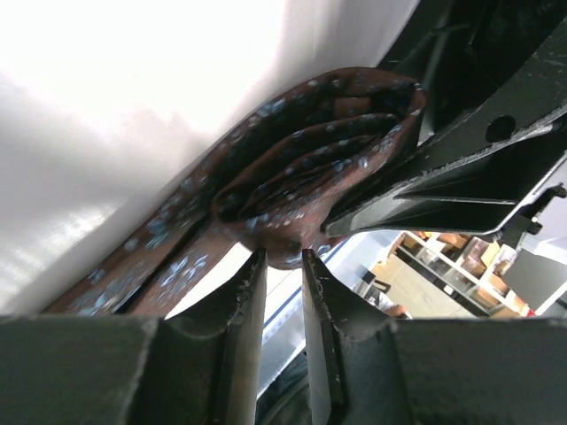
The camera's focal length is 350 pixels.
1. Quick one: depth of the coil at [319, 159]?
13.5 centimeters
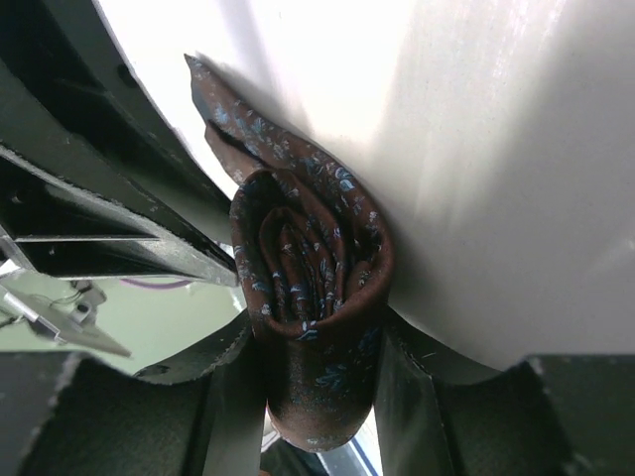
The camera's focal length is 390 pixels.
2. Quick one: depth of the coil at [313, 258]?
13.6 centimeters
